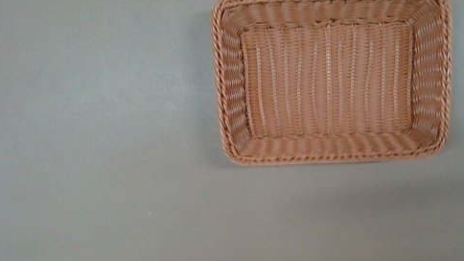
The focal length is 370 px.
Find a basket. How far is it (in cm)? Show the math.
Location: (331, 74)
Opposite edges: (217, 80), (449, 71)
Span in the image = √((449 - 217)² + (80 - 71)²) = 232 px
Physical span ≈ 34.1 cm
Distance from the camera = focal length × physical span / span in the image = 370 × 34.1 / 232 = 54.4 cm
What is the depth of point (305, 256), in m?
0.669
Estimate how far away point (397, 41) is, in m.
0.590
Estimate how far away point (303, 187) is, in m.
0.643
